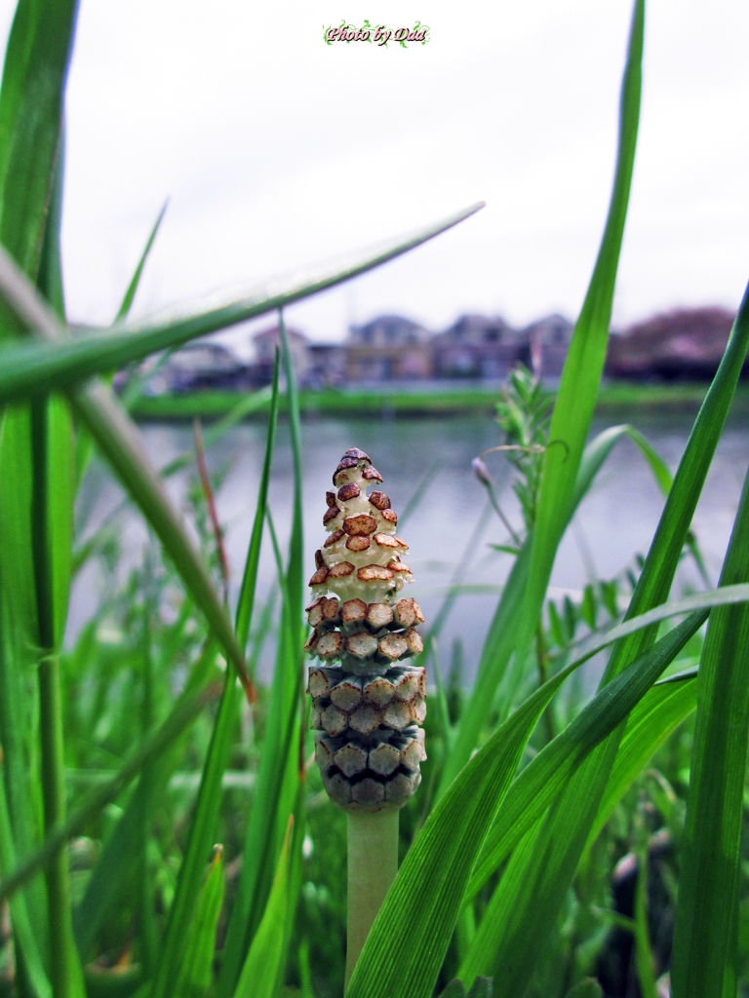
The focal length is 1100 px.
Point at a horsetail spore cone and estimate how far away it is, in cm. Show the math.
Pixel: (366, 679)
Edges: (349, 975), (354, 448)
Apparent size = √((354 − 349)² + (975 − 448)²) = 527 px
Real size ≈ 5.2 cm
Distance from the camera = focal length × real size / apparent size = 1100 × 5.2 / 527 = 10.9 cm
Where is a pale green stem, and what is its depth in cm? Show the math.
Pixel: (368, 876)
Edges: (347, 986), (379, 813)
Apparent size = √((379 − 347)² + (986 − 813)²) = 176 px
Real size ≈ 1.8 cm
Distance from the camera = focal length × real size / apparent size = 1100 × 1.8 / 176 = 11.2 cm
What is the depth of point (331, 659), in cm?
11.0
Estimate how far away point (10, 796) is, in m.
0.12
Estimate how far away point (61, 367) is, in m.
0.07
